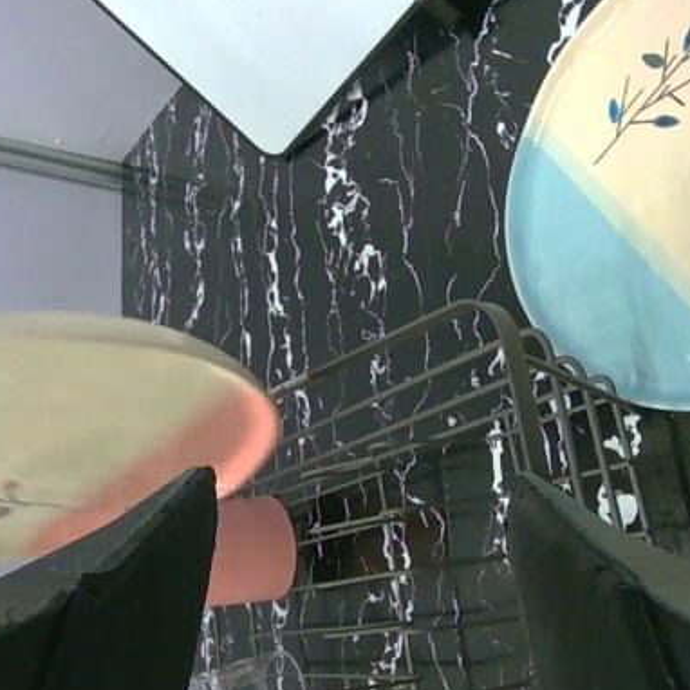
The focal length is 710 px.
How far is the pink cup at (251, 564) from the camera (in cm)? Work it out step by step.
True size ≈ 7.3 cm
Endpoints: (251, 499), (251, 602)
Size in the image = 602 - 499 = 103 px
Distance from the camera = focal length × true size / size in the image = 710 × 7.3 / 103 = 50.3 cm
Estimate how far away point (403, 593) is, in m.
0.45
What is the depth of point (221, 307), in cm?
69.2
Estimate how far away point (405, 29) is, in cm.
48.2
